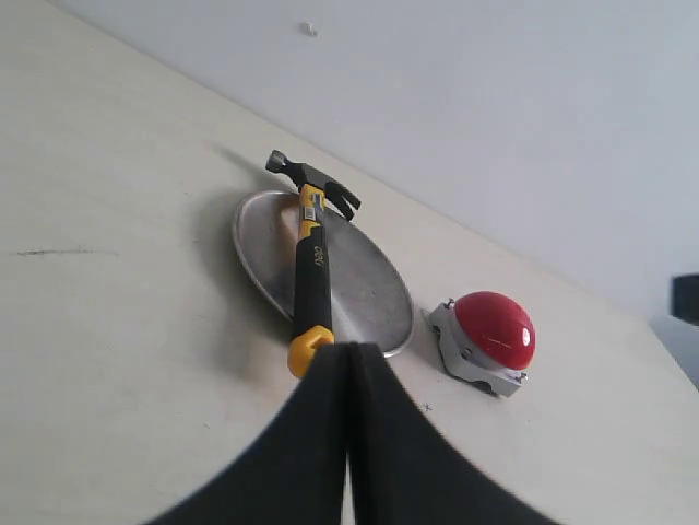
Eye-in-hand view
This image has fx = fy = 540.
what depth is the spot at x=63, y=431 at
Round it. 27 centimetres.
How far into the scene is the spot at x=499, y=26, counting from the camera? Round it. 64 centimetres.
What's the distance from my viewpoint to the spot at x=94, y=450? Round it. 27 centimetres.
Is the spot at x=185, y=18 nearer than 26 centimetres to the camera or not? No.
Depth reading at the spot at x=495, y=77? Round it. 68 centimetres.
Tell me the distance from the viewpoint to the spot at x=367, y=205. Round it. 68 centimetres.
